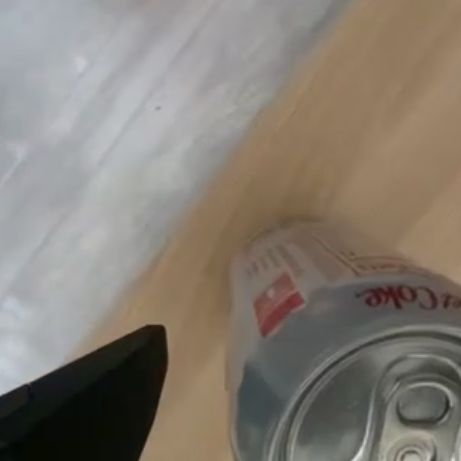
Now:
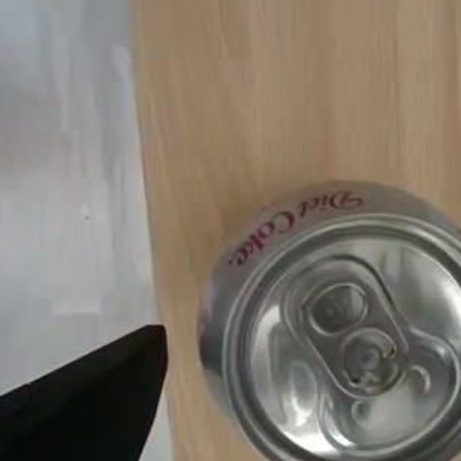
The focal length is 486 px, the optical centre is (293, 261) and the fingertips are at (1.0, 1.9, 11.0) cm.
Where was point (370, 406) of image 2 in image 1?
out of view
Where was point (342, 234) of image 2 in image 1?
out of view
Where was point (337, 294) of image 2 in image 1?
[432, 392]
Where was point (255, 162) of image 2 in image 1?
[342, 194]
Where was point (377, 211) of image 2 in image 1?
out of view
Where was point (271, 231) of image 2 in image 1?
[412, 299]
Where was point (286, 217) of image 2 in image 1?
[430, 297]
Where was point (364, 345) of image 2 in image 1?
[418, 446]
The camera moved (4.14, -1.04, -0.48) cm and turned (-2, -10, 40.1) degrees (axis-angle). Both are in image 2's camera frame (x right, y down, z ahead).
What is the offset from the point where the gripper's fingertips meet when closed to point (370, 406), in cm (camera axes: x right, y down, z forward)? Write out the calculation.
Same point in image 1: out of view, so can't triangulate
Depth by eye ≈ 9.3 cm
Right of the camera = (x − centre x) × depth ÷ focal length = (370 − 293) × 9.3 ÷ 486 = 1.5 cm
Down from the camera = (y − centre y) × depth ÷ focal length = (406 − 261) × 9.3 ÷ 486 = 2.8 cm
Offset = (right, down, depth) − fingertips = (1.5, 2.8, 9.3) − (1.0, 1.9, 11.0) = (0.5, 0.9, -1.7) cm
Between the fingers? yes
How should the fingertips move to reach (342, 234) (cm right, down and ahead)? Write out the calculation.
Same point in image 1: out of view, so can't triangulate
Depth by eye ≈ 9.2 cm
Right of the camera = (x − centre x) × depth ÷ focal length = (342 − 293) × 9.2 ÷ 486 = 0.9 cm
Down from the camera = (y − centre y) × depth ÷ focal length = (234 − 261) × 9.2 ÷ 486 = -0.5 cm
Offset = (right, down, depth) − fingertips = (0.9, -0.5, 9.2) − (1.0, 1.9, 11.0) = (-0.1, -2.4, -1.8) cm
Between the fingers? no
